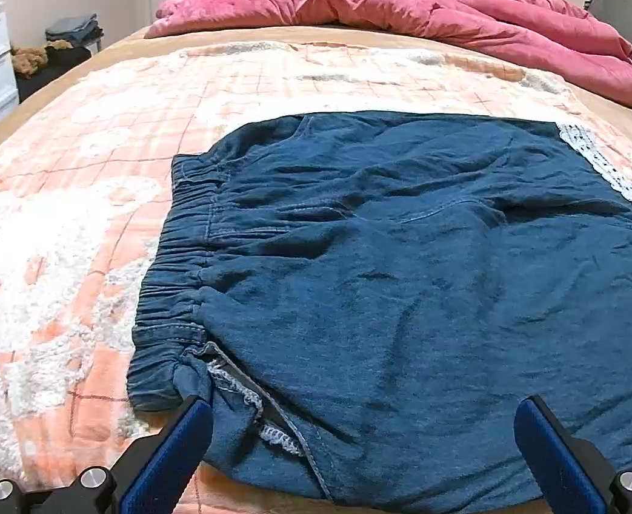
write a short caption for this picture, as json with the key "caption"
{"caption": "a dark blue garment with an elastic waistband laid out on a bed, seen between two gripper fingers"}
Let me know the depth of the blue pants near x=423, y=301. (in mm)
185 millimeters
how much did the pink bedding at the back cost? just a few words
can't tell from a photo
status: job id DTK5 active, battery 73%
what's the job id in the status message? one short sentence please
the job id is DTK5.
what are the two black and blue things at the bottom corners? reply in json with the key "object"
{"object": "gripper fingers"}
